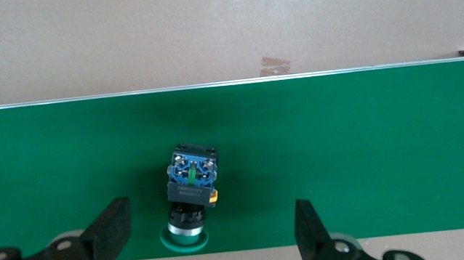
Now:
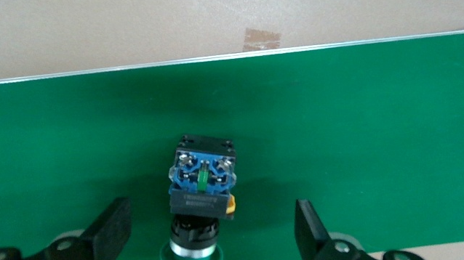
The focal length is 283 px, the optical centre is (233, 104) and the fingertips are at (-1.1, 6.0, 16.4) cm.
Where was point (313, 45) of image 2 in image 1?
[316, 70]
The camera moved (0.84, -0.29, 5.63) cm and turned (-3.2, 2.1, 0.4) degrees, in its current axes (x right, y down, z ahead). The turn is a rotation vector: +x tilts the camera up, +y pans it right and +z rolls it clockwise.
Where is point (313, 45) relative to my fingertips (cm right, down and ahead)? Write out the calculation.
Same point in image 1: (316, 70)
Lens distortion: small
With the camera's turn undone = (316, 70) rotated by (3.2, -2.1, -0.4) degrees = (305, 54)
Parallax in y = 54 - 45 = 9 px, too small to triangulate
Depth ≈ 23.3 cm
Right of the camera = (x - centre x) × depth / focal length = (313 - 233) × 23.3 / 283 = 6.6 cm
Down from the camera = (y - centre y) × depth / focal length = (45 - 104) × 23.3 / 283 = -4.9 cm
From the fingertips = (right, down, depth) - fingertips = (6.6, -4.9, 23.3) - (-1.1, 6.0, 16.4) = (7.7, -10.9, 6.9) cm
Would the fingertips close on that exact spot? no
